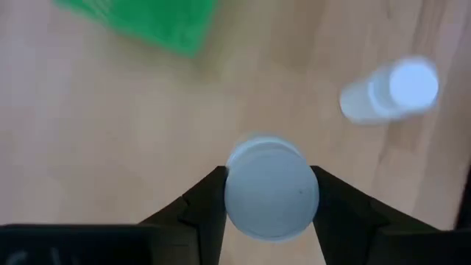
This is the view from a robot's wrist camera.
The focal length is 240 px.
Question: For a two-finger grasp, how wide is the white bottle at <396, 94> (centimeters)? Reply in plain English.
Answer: Side to side, the width of the white bottle at <396, 94> is about 4.2 centimeters.

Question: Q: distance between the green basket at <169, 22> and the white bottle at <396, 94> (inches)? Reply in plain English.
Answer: A straight line from the green basket at <169, 22> to the white bottle at <396, 94> would be 8.2 inches long.

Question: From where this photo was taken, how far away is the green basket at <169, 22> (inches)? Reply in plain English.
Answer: The green basket at <169, 22> appears at a camera distance of 9.2 inches.

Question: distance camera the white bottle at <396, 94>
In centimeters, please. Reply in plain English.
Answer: Measured from the camera, the white bottle at <396, 94> is 16.5 centimeters away.

